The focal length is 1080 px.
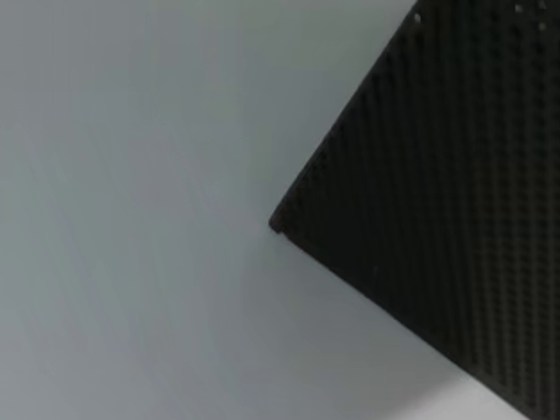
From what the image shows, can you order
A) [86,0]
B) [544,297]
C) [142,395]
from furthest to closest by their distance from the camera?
[86,0] > [142,395] > [544,297]

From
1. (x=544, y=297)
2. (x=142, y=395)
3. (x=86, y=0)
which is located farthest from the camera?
(x=86, y=0)

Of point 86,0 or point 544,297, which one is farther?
point 86,0

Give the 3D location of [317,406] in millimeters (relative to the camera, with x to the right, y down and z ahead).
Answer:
(7, 37, 205)

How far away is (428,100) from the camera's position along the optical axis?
0.152 metres

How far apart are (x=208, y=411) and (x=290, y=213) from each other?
0.132 ft

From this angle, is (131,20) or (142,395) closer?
(142,395)

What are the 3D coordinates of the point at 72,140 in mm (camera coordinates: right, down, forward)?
(-41, -14, 212)

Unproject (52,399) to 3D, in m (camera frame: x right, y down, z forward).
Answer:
(-0.041, 0.034, 0.194)

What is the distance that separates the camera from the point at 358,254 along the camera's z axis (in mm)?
201

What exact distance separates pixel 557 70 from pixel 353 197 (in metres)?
0.060

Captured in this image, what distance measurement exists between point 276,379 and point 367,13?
3.36 inches

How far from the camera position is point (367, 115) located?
16.4 centimetres

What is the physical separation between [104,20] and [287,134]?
0.146 feet

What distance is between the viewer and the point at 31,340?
197 mm

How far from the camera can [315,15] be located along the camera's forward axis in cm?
23.6

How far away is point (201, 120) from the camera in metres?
0.221

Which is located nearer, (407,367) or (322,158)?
(322,158)

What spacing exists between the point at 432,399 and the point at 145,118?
0.079 m

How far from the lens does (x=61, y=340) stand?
0.198m

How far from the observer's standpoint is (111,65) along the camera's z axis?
8.68 inches

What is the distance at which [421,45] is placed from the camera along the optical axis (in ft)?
0.470

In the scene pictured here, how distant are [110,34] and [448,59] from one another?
100mm
